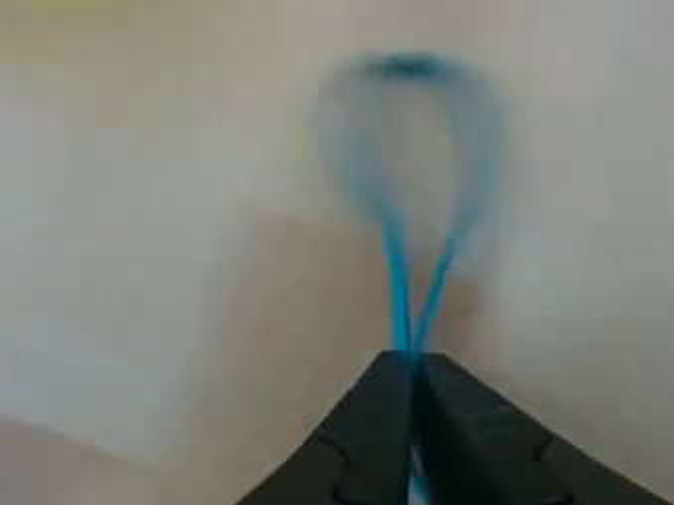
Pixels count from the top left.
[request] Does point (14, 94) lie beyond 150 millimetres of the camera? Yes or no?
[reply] No.
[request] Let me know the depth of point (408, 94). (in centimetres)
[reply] It's 11.6 centimetres away.
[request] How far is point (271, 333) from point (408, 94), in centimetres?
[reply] Approximately 4.9 centimetres.
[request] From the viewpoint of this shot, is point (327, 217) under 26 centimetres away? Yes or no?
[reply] Yes.
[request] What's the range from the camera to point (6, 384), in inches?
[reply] Estimated at 4.5 inches.
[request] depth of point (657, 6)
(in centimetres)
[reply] It's 11.6 centimetres away.
